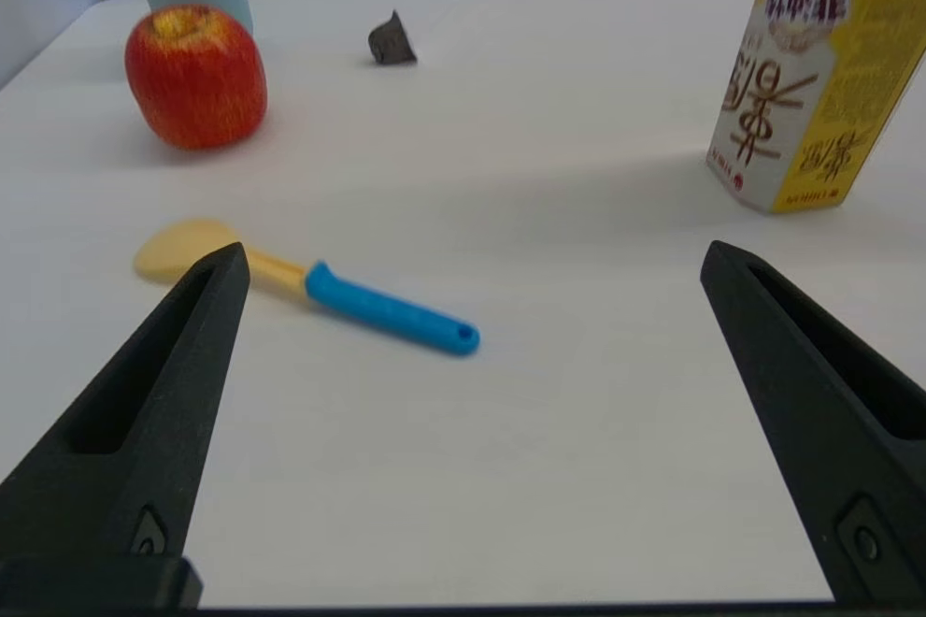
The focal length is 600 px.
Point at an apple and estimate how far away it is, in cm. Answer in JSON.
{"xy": [193, 64], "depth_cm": 32.5}
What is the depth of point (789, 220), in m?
0.29
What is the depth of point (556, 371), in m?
0.24
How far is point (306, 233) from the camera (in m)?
0.31
